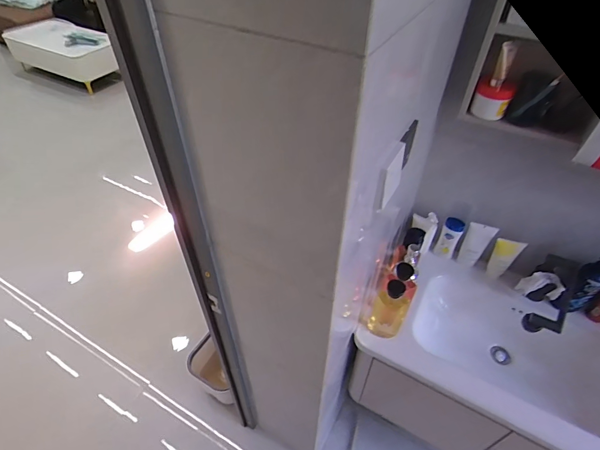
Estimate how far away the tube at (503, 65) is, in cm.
77.7
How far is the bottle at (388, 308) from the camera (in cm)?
98.6
